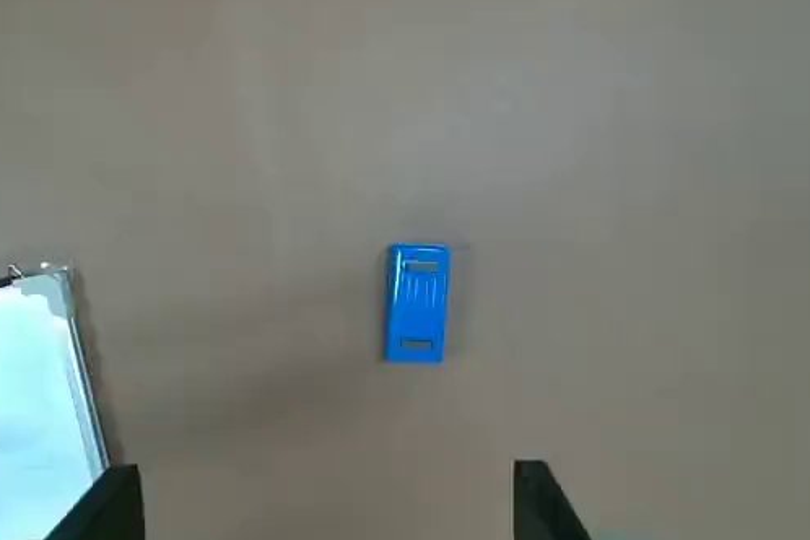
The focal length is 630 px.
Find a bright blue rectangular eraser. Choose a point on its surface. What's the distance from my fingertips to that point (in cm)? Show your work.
Where the fingertips would meet: at (333, 465), depth: about 15.6 cm
Bright blue rectangular eraser: at (418, 267), depth: about 56.3 cm
Forward = object depth - fingertip depth = 56.3 - 15.6 = 40.7 cm
Right of the fingertips: about 5.4 cm
Down from the fingertips: about -3.5 cm
Distance = sqrt(forward^2 + right^2 + down^2) = sqrt(40.7^2 + 5.4^2 + (-3.5)^2) = 41.2 cm
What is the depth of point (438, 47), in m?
0.587
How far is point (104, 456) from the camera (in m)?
0.616
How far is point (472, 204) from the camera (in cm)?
59.7
